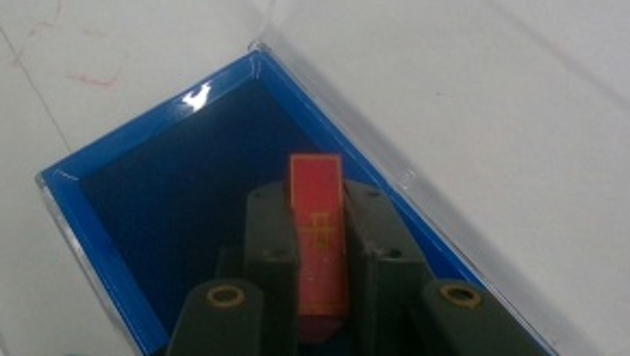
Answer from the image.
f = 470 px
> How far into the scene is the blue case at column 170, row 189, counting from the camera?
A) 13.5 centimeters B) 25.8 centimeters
A) 13.5 centimeters
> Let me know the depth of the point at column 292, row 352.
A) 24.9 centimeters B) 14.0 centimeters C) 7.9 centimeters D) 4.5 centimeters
C) 7.9 centimeters
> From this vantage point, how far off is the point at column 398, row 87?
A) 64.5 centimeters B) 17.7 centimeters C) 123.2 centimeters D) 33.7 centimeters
B) 17.7 centimeters
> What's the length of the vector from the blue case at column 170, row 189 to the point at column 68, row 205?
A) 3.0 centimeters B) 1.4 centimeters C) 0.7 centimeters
A) 3.0 centimeters
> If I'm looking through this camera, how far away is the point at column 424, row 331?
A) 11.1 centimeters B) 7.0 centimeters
B) 7.0 centimeters
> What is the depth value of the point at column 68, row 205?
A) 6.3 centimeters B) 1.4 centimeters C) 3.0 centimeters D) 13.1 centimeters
D) 13.1 centimeters
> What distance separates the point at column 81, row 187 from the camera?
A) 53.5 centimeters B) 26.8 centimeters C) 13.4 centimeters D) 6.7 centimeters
C) 13.4 centimeters
